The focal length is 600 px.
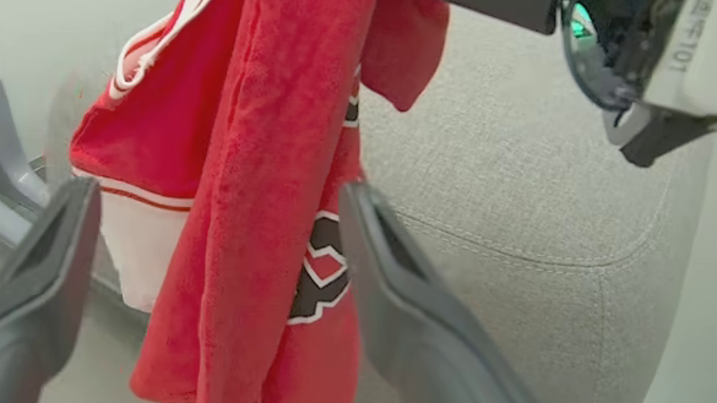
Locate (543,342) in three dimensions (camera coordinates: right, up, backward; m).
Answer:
(0.116, -0.091, -0.423)

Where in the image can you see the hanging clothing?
(264, 113)

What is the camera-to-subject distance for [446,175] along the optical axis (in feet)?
1.505

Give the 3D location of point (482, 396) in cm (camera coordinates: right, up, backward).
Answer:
(1.6, -2.6, -8.5)

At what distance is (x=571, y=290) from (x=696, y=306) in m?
0.588

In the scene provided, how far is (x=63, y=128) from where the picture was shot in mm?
576

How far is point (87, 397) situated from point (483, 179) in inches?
19.93

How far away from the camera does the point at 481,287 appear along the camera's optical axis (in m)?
0.428

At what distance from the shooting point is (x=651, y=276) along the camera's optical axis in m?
0.451

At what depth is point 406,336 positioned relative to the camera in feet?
0.321

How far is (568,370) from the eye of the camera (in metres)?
0.427

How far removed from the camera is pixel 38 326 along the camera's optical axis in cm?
7.3

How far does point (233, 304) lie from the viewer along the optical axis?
0.605 ft
